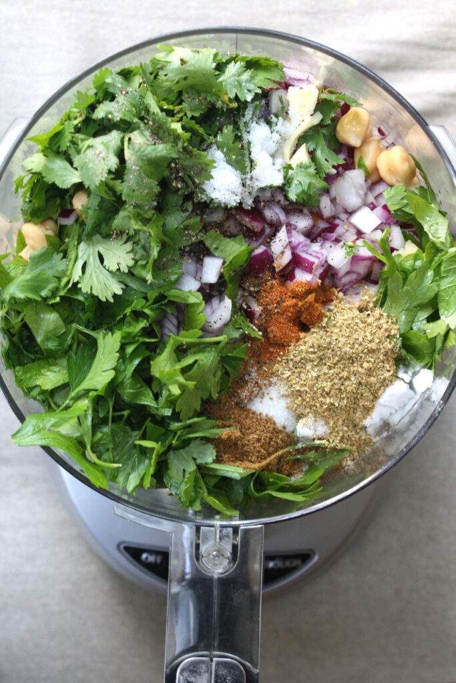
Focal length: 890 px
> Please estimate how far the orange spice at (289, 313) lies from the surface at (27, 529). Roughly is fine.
about 18 cm
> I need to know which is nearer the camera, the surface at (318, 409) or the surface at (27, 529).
the surface at (318, 409)
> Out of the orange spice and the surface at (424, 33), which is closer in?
the orange spice
